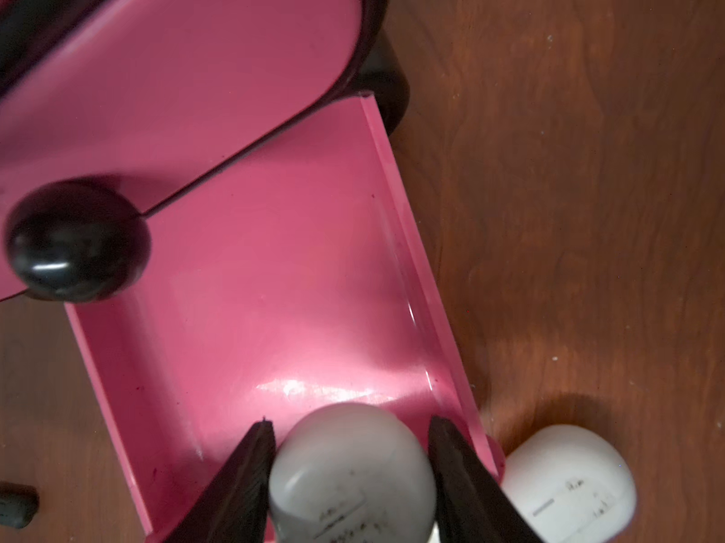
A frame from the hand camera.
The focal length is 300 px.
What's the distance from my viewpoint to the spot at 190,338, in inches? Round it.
7 inches.
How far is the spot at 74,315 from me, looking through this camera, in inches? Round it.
6 inches.
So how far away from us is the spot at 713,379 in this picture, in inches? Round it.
5 inches.
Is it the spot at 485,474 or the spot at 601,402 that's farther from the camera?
The spot at 601,402.
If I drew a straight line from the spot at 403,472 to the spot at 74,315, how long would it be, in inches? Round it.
7 inches.
